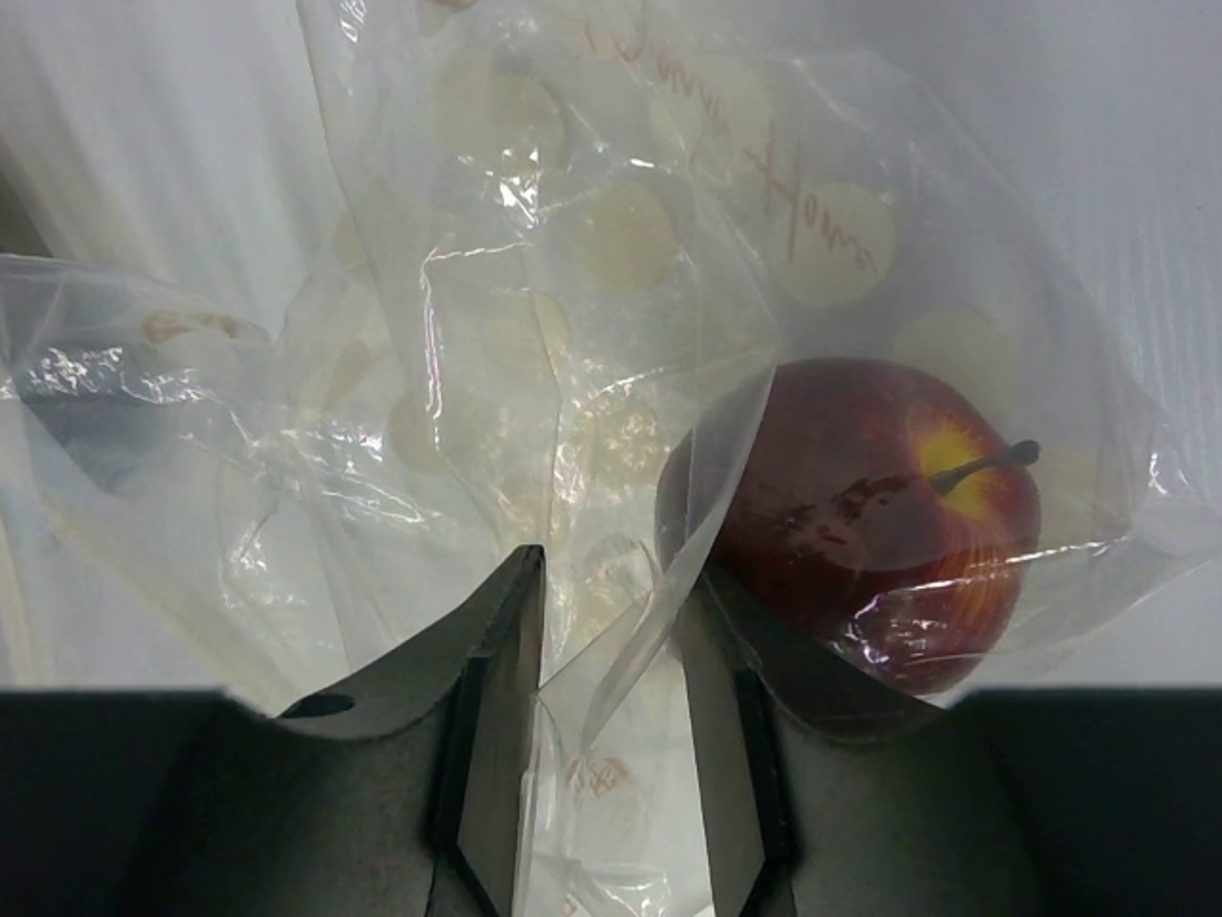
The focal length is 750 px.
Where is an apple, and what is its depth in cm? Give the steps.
Pixel: (881, 526)
Opposite edges: (745, 470), (1021, 571)
Apparent size = √((1021 - 745)² + (571 - 470)²) = 294 px
Real size ≈ 6.2 cm
Distance = focal length · real size / apparent size = 750 · 6.2 / 294 = 15.8 cm
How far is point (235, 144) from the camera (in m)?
0.23
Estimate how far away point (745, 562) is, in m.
0.16
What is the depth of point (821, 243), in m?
0.20
